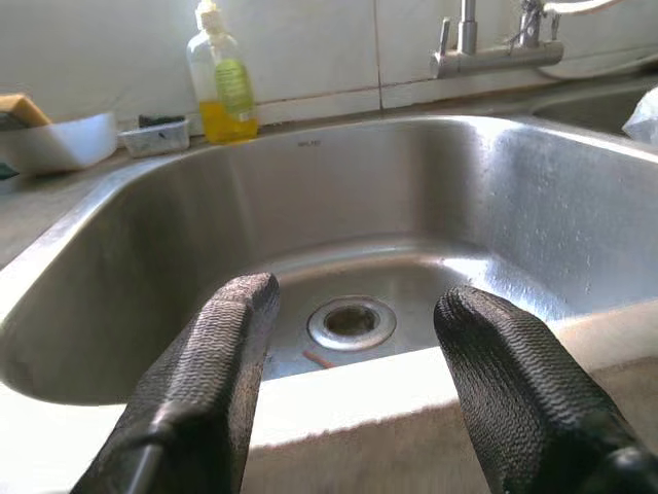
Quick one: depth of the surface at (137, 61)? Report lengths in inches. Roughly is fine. around 20 inches
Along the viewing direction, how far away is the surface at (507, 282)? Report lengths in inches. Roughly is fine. around 19 inches
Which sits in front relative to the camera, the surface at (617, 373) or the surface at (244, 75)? the surface at (617, 373)
